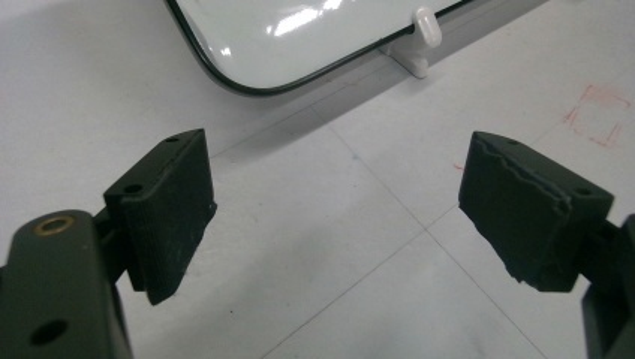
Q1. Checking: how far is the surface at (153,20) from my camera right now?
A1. Around 22.4 centimeters.

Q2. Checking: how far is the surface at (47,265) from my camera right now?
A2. Around 5.7 centimeters.

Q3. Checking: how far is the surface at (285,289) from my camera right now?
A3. Around 13.6 centimeters.

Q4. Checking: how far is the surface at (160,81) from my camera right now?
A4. Around 19.5 centimeters.

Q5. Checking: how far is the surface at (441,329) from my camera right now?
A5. Around 12.9 centimeters.

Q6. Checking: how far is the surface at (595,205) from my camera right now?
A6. Around 6.6 centimeters.

